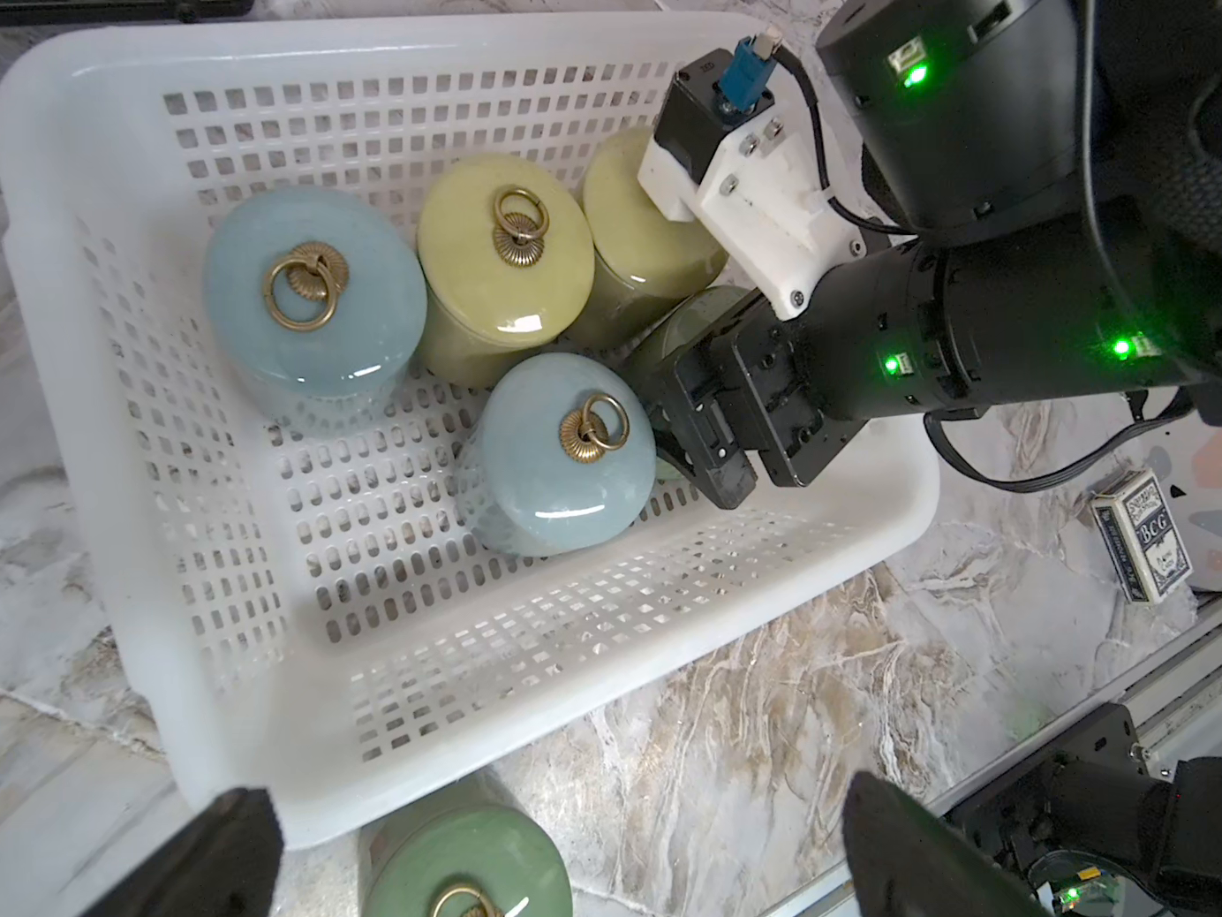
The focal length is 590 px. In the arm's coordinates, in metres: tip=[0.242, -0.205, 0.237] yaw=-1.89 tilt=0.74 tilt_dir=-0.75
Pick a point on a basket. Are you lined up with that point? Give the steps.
Basket: pixel (350, 656)
Where the gripper would land, going straight down: (417, 675)
Error right in the image ≈ -0.027 m
Error up in the image ≈ 0.006 m
Image right, in the arm's axes = (cos(yaw), sin(yaw)) = (cos(-1.89), sin(-1.89)) = (-0.314, -0.949)
Image up, in the arm's axes = (-sin(yaw), cos(yaw)) = (0.949, -0.314)
Move = error right * image right + error up * image up = -0.027 * (-0.314, -0.949) + 0.006 * (0.949, -0.314) = (0.014, 0.024) m
New position = tip + move = (0.242, -0.205) + (0.014, 0.024) = (0.256, -0.181) m
Length of the move = sqrt(0.014^2 + 0.024^2) = 0.028 m
Lined up (within 0.02 m)? 0.028 >= 0.02, so no
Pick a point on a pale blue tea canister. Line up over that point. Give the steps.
Pale blue tea canister: pixel (315, 276)
Where the gripper would land, going straight down: (417, 675)
Error right in the image ≈ -0.050 m
Error up in the image ≈ 0.137 m
Image right, in the arm's axes = (cos(yaw), sin(yaw)) = (cos(-1.89), sin(-1.89)) = (-0.314, -0.949)
Image up, in the arm's axes = (-sin(yaw), cos(yaw)) = (0.949, -0.314)
Move = error right * image right + error up * image up = -0.050 * (-0.314, -0.949) + 0.137 * (0.949, -0.314) = (0.146, 0.004) m
New position = tip + move = (0.242, -0.205) + (0.146, 0.004) = (0.388, -0.201) m
Length of the move = sqrt(0.146^2 + 0.004^2) = 0.146 m
Lined up to begin with (within 0.02 m)? 0.146 >= 0.02, so no
